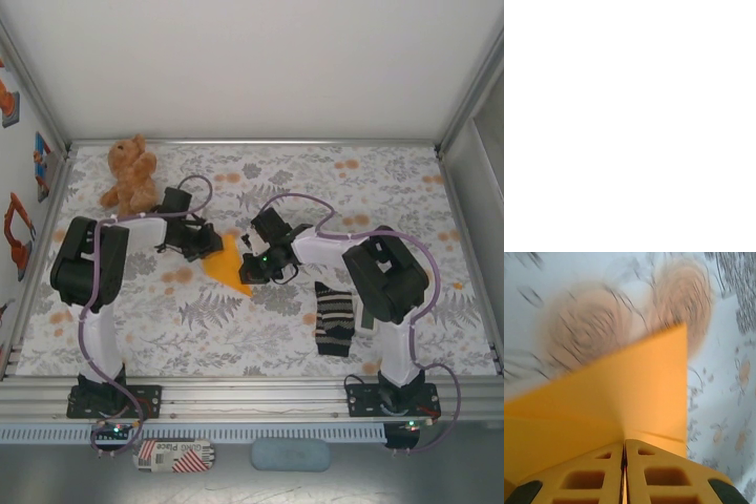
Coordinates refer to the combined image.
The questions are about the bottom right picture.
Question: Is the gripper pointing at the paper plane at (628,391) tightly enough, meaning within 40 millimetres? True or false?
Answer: True.

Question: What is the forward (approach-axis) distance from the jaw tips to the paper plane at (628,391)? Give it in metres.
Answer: 0.005 metres.

